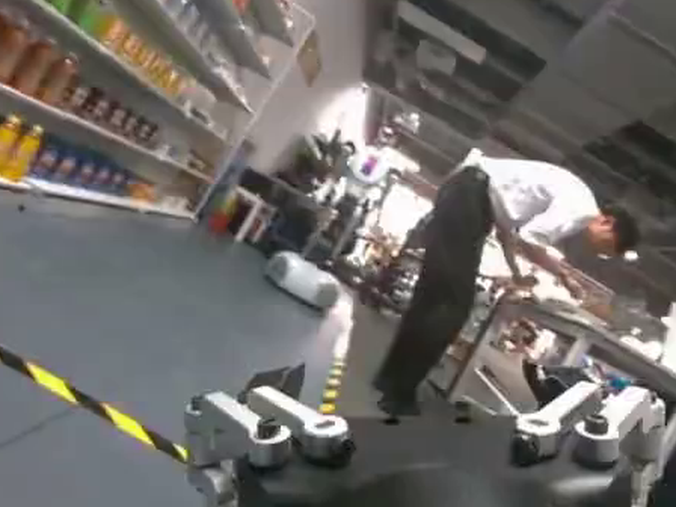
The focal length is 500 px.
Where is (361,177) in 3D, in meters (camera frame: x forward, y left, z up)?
(3.716, -0.183, 0.564)

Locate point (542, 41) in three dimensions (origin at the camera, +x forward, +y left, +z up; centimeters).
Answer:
(452.2, -193.5, 200.7)

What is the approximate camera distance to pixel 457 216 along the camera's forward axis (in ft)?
7.181

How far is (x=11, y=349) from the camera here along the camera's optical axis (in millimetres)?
1182

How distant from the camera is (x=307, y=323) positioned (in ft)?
10.549

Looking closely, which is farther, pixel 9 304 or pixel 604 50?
pixel 604 50

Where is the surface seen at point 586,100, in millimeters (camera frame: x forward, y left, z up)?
(4626, -2426, 1498)

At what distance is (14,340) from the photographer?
4.021ft

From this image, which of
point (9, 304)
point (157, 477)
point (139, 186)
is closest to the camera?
point (157, 477)

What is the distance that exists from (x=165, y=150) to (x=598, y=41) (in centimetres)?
332.5

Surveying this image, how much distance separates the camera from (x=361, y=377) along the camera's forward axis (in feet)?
8.490

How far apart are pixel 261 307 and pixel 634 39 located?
10.680 feet

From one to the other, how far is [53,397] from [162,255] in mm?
1914

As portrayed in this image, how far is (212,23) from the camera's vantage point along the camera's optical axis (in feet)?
10.269

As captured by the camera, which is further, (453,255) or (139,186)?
(139,186)

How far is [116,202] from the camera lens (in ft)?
9.898

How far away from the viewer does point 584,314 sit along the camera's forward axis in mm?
2000

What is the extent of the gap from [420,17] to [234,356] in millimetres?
4638

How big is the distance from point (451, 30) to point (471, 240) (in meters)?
3.902

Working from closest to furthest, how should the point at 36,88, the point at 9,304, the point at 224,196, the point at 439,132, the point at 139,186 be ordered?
the point at 9,304, the point at 36,88, the point at 139,186, the point at 224,196, the point at 439,132

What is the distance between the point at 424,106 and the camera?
7608 mm

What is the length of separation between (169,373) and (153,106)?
219.9cm
